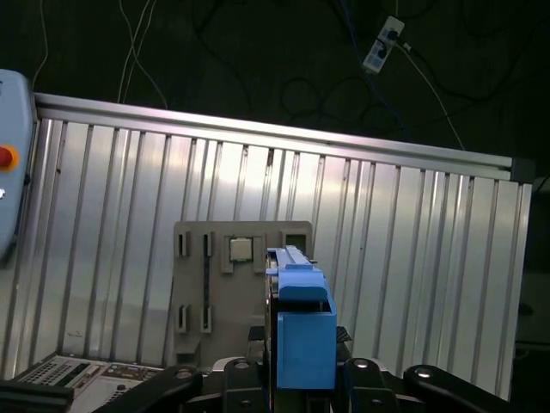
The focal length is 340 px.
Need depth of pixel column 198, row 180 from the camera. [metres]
0.524 m
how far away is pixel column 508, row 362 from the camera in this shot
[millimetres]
529 mm
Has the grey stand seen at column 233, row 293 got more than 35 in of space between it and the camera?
no
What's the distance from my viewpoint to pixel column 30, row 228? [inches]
20.2 in
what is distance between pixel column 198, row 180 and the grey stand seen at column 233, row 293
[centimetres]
18.0 cm
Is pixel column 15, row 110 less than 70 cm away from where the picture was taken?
yes
